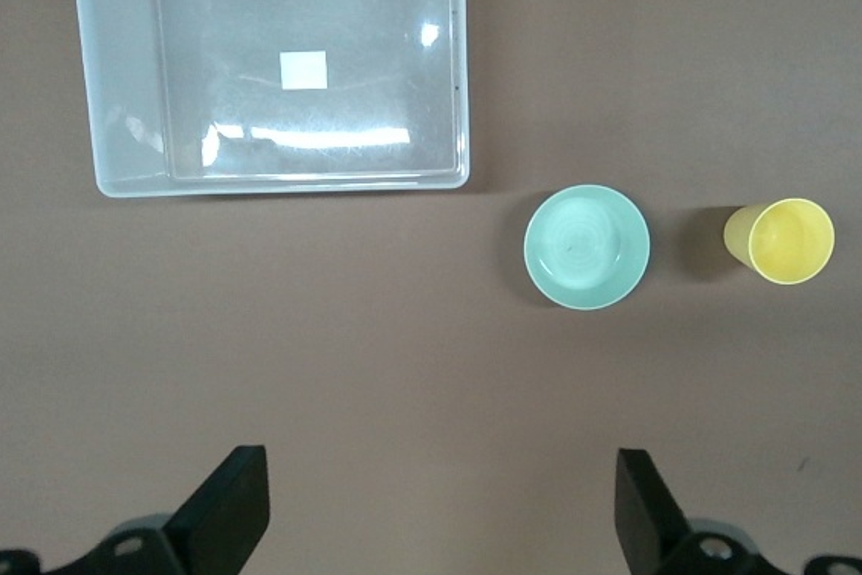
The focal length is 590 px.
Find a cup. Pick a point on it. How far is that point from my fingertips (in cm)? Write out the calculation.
Where the fingertips would meet: at (441, 484), depth ≈ 16.4 cm
Cup: at (781, 239), depth ≈ 56.8 cm
Ahead = object depth - fingertip depth = 56.8 - 16.4 = 40.4 cm
Right of the fingertips ≈ 30.3 cm
Down from the fingertips ≈ -8.3 cm
Distance = √(ahead² + right² + down²) = √(40.4² + 30.3² + (-8.3)²) = 51.2 cm
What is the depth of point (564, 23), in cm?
57.8
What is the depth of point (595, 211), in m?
0.602
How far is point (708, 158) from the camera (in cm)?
59.5
